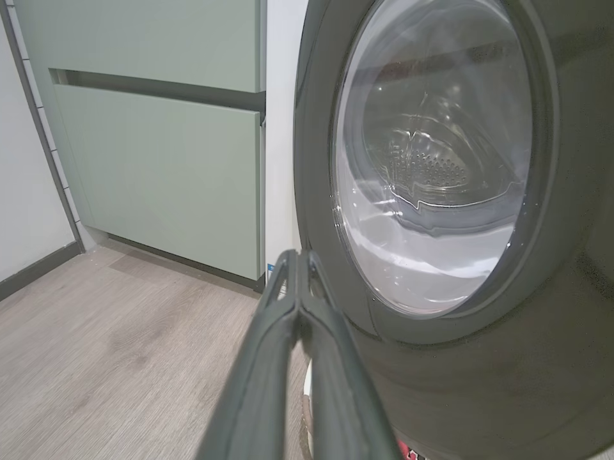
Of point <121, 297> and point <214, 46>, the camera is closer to point <214, 46>.
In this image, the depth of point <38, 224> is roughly 0.823 metres.
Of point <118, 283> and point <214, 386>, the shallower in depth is point <214, 386>.
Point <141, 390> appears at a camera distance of 0.623 metres.
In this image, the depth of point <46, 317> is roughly 0.752 metres.
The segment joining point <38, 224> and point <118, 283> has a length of 0.261 metres.
